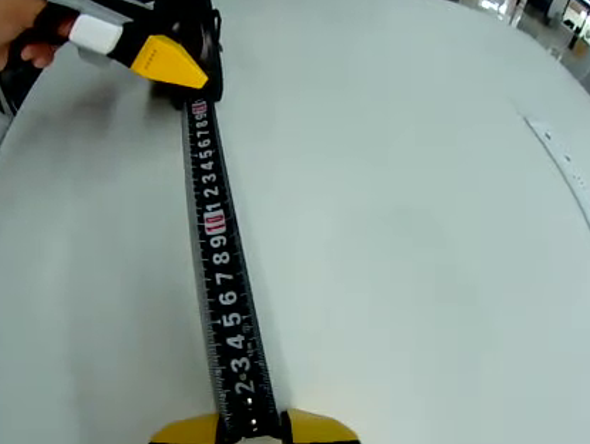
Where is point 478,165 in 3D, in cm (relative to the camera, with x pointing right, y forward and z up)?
(14.6, 20.5, 5.0)

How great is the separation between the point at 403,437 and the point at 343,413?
3.5 centimetres

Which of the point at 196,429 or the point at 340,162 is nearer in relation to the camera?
the point at 196,429

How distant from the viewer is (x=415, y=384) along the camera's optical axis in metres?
0.12

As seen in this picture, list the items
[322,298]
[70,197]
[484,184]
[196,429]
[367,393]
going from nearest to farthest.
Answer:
[196,429] < [367,393] < [322,298] < [70,197] < [484,184]

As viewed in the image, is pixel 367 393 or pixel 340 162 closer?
pixel 367 393

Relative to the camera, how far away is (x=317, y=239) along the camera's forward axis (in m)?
0.16

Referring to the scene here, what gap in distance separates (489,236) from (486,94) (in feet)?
0.68

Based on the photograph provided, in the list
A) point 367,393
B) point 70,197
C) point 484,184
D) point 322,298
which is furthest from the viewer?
point 484,184

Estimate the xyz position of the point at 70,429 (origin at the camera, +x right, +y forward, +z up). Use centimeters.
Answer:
(-11.8, 9.6, -10.6)

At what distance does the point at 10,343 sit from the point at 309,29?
405 mm

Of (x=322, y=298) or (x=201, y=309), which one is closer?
(x=201, y=309)

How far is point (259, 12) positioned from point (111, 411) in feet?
1.45

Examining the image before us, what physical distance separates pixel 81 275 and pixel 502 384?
25.7cm

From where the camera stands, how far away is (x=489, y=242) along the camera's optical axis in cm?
17.0

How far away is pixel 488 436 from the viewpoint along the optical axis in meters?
0.11

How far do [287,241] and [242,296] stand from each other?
0.05 meters

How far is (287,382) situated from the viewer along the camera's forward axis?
0.12 meters

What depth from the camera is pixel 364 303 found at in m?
0.14

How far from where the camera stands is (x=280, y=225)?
16.4cm

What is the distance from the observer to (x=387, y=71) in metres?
0.26

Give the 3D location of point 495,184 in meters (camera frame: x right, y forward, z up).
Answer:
(0.158, 0.198, 0.036)

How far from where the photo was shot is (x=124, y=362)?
120mm
